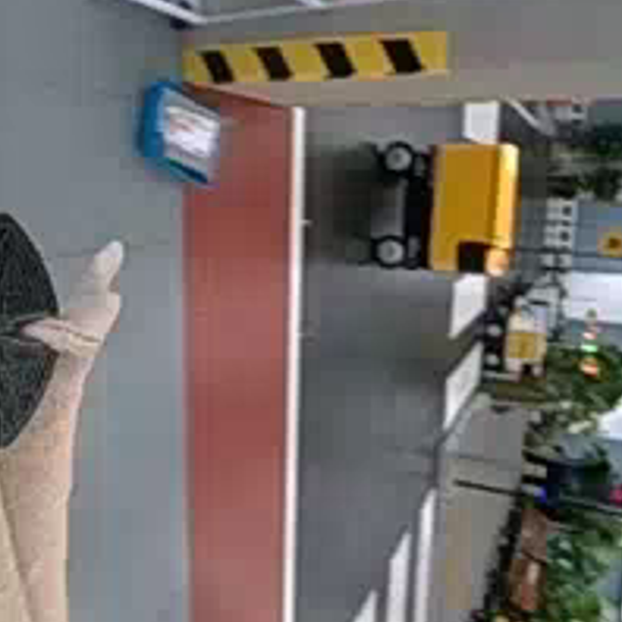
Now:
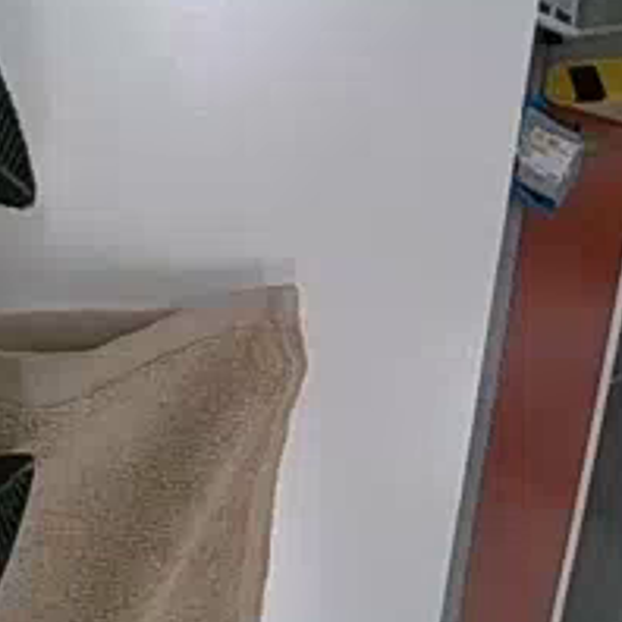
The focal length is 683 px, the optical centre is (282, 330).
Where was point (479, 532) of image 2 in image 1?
[197, 495]
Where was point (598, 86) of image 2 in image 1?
[226, 69]
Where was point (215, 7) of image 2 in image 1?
out of view
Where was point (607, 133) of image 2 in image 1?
[252, 111]
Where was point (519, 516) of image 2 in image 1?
[236, 473]
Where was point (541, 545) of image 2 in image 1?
[263, 495]
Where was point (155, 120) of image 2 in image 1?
out of view
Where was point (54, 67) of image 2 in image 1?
out of view
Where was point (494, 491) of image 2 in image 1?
[205, 454]
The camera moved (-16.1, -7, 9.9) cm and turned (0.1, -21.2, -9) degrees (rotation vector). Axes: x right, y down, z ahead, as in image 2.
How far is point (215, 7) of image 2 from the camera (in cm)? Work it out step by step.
Match in image 1: out of view, so can't triangulate
Depth ~ 25.8 cm
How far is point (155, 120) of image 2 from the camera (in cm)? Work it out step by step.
Match in image 1: out of view, so can't triangulate
Depth ~ 25.2 cm
